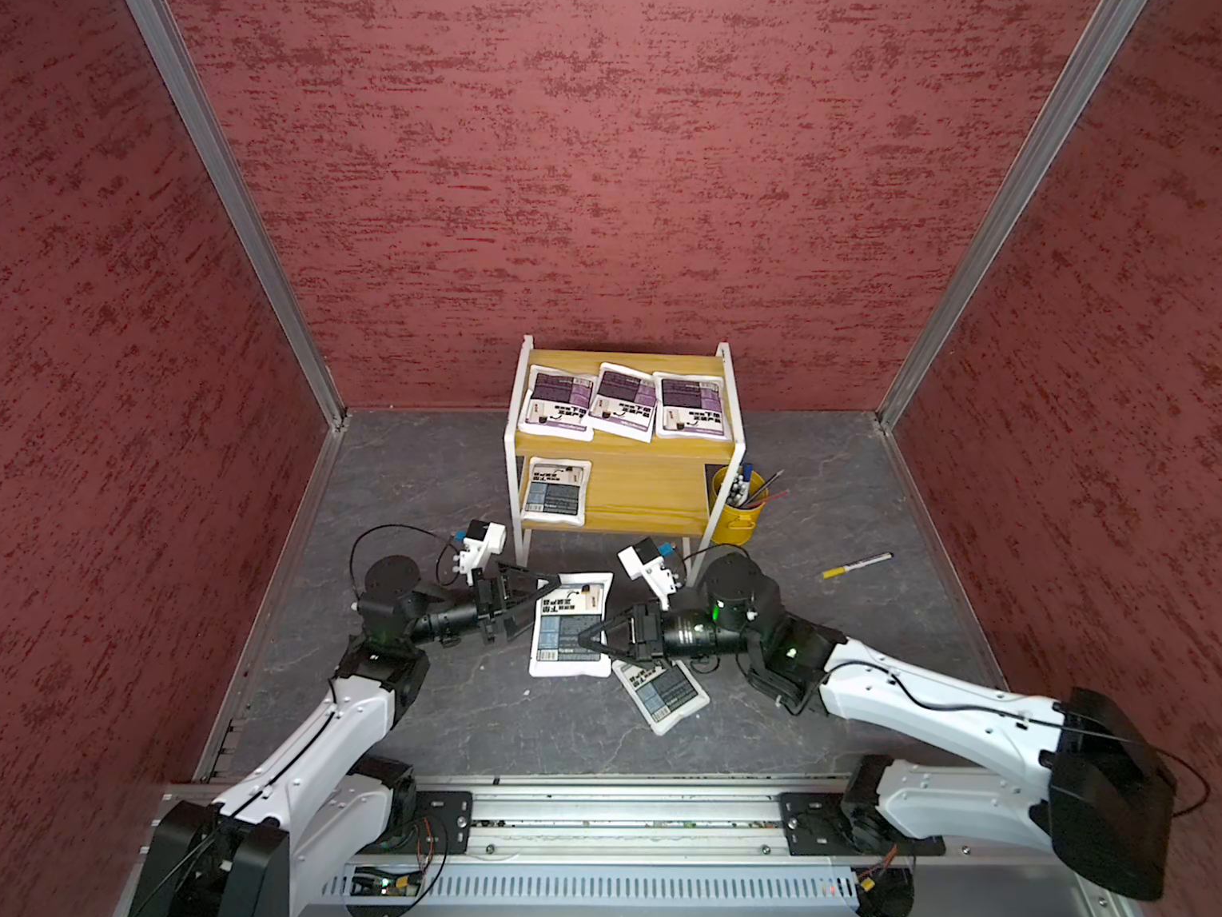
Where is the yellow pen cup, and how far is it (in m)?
(746, 491), 0.983 m
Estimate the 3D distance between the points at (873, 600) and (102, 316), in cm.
115.2
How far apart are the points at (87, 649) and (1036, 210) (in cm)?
139.3
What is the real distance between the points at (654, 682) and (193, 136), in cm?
102.8
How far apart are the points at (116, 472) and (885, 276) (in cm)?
118.8
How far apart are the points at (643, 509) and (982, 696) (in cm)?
48.2
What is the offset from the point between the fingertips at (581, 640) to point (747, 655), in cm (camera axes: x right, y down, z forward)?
17.2, -1.1, -8.8
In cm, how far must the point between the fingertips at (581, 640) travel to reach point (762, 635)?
21.2
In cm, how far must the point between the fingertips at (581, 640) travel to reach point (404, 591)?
21.4
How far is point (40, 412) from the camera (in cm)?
59.2
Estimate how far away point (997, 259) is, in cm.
95.3
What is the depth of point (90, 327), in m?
0.66
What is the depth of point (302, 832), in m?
0.47
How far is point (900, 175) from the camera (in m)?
0.89
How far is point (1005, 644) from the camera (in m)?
0.94
